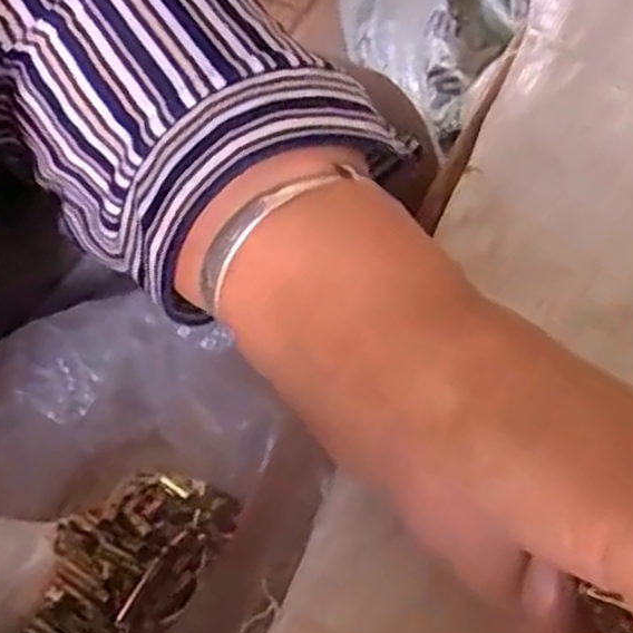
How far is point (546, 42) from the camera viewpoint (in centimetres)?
33.1

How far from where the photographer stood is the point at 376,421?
0.21 meters

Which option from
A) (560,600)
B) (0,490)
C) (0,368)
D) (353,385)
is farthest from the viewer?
(0,490)

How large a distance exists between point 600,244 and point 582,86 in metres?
0.07

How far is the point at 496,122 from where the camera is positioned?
1.023ft

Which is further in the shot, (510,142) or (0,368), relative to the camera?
(0,368)

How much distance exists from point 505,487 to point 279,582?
0.09 m

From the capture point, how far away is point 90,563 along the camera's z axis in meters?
0.53

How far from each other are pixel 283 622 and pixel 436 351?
0.300 feet

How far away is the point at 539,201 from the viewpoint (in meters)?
0.30

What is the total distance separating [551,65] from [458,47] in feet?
1.72

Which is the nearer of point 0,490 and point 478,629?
point 478,629

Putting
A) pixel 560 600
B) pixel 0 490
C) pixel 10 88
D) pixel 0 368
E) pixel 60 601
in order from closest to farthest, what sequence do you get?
pixel 560 600, pixel 10 88, pixel 0 368, pixel 0 490, pixel 60 601

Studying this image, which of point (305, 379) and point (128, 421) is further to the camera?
point (128, 421)

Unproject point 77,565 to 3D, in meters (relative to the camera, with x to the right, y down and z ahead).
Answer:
(-0.140, 0.148, 0.530)

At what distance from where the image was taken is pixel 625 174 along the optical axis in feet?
0.99

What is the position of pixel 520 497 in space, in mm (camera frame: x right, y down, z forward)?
(45, 40, 182)

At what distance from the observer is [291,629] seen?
0.766ft

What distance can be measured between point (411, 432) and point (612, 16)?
9.13 inches

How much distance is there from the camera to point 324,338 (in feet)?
0.72

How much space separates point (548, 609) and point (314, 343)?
87 millimetres

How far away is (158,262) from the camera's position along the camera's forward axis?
268mm

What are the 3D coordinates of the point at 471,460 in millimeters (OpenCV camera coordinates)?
(35, 33, 189)
